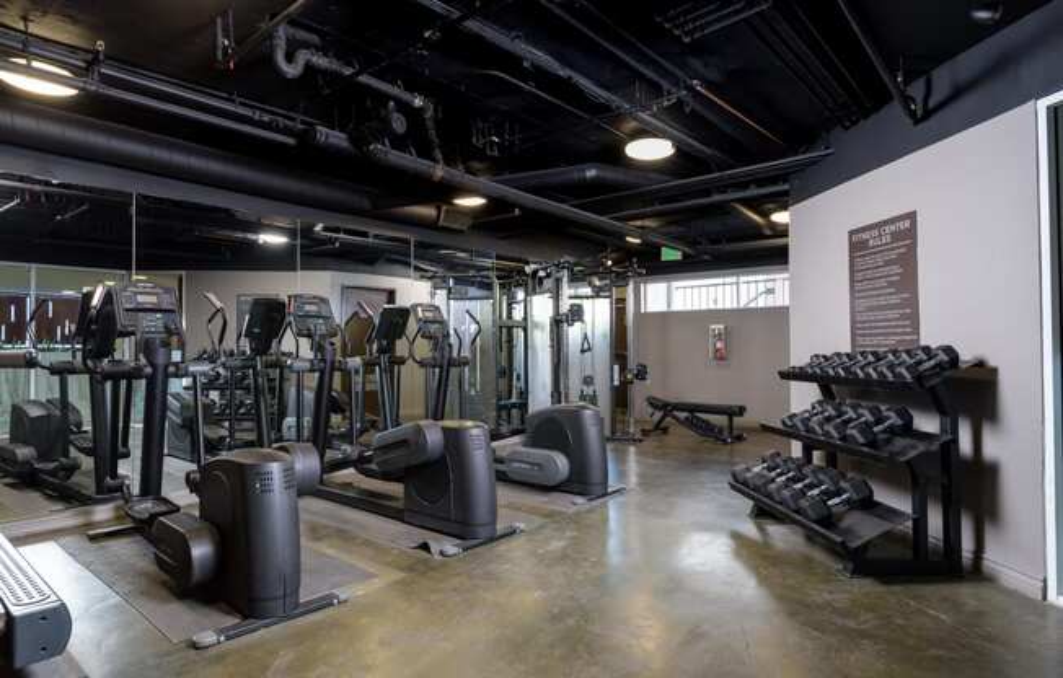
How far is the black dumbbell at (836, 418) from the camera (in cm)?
378.1
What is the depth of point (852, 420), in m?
3.625
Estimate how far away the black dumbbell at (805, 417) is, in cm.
405.9
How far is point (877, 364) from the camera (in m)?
3.529
